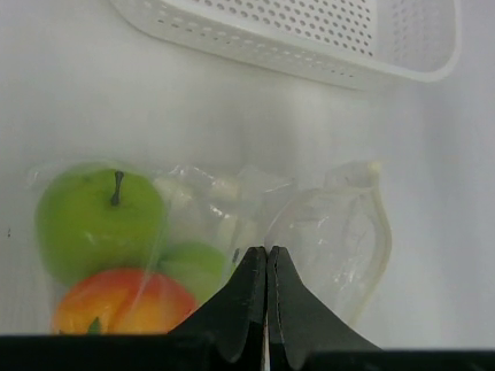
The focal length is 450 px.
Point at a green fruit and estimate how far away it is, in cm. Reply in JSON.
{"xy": [101, 217], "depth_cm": 29.0}
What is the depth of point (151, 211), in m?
0.323
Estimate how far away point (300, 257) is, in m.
0.402
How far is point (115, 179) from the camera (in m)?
0.317
